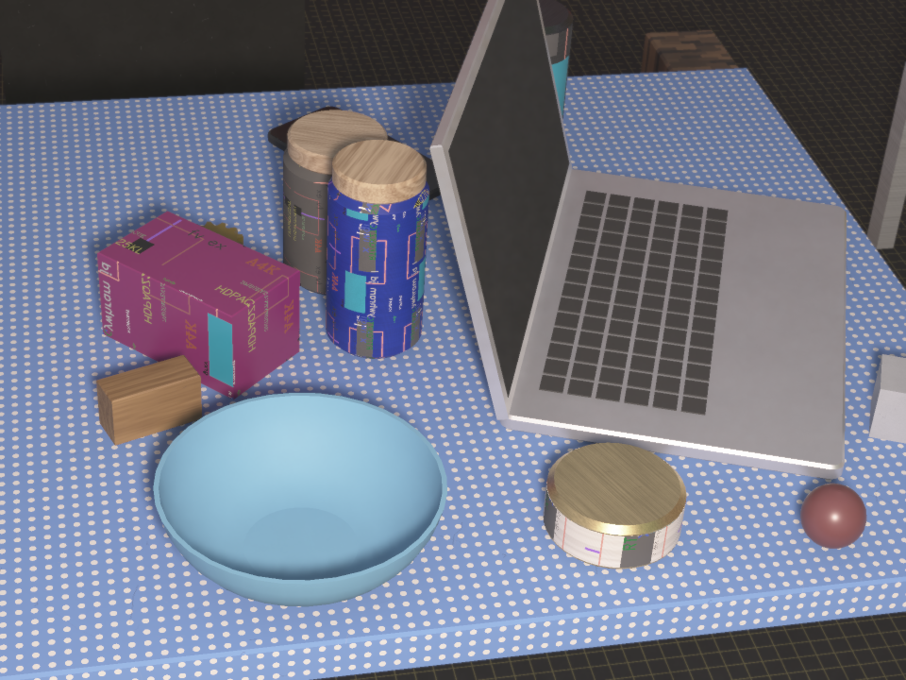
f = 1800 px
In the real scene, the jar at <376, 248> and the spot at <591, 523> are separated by 0.243 m, point to point.
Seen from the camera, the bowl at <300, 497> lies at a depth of 1.108 m.
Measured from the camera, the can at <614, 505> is 1.072 m away.
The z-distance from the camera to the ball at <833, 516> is 1.078 m.
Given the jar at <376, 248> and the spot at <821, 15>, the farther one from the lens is the spot at <821, 15>.
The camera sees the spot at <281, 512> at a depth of 1.097 m.
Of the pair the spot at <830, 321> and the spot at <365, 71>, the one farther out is the spot at <365, 71>.
